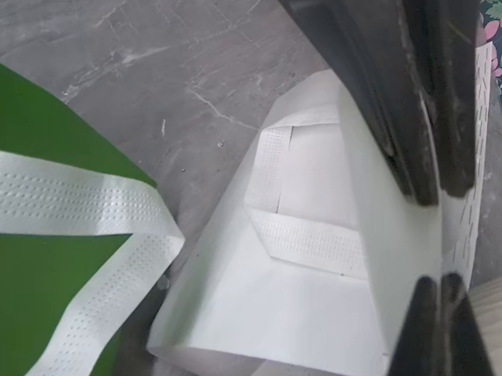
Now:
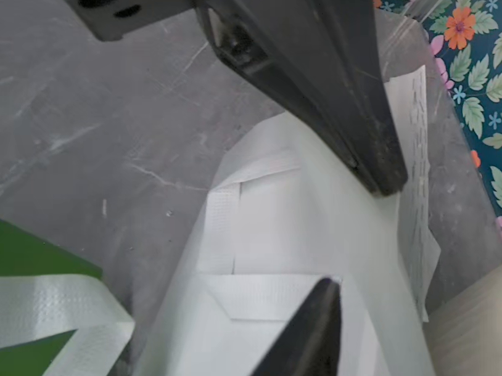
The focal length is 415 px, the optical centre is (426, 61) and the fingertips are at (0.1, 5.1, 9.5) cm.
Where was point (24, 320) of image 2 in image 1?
[90, 214]
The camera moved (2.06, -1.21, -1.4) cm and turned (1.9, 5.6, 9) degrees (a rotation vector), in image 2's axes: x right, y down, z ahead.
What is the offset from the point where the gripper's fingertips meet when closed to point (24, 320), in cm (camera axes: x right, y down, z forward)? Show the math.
Same point in image 1: (90, 214)
Lens distortion: small, but non-square pixels can throw off triangulation
Estimated depth ~ 17.5 cm
Right of the camera ~ -17.1 cm
Down from the camera ~ 10.2 cm
Offset = (right, down, depth) - fingertips = (-17.1, 10.2, 17.5) - (0.1, 5.1, 9.5) = (-17.2, 5.1, 8.0) cm
Between the fingers? no
